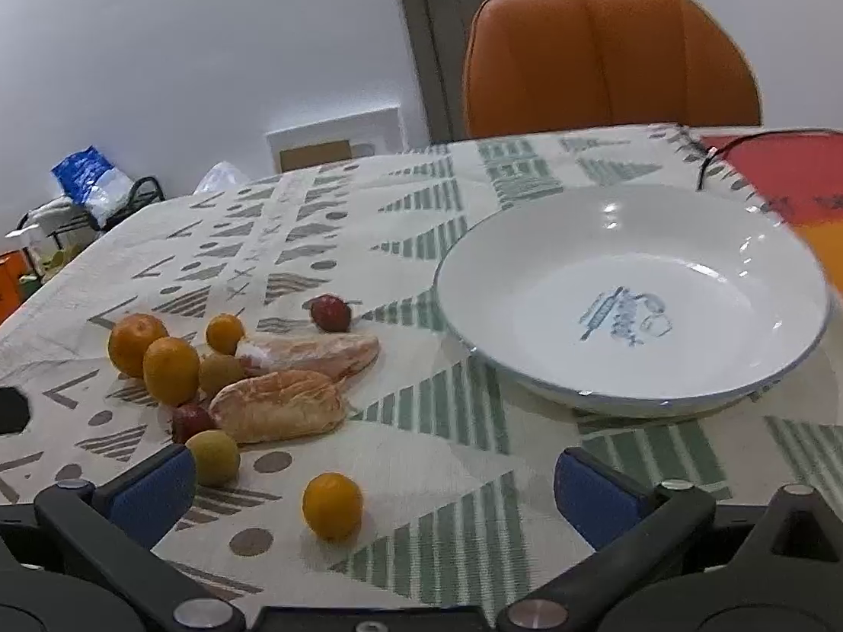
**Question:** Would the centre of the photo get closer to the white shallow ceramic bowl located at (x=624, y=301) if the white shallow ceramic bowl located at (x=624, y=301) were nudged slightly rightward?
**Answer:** no

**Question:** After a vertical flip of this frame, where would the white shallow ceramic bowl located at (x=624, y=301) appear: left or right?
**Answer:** right

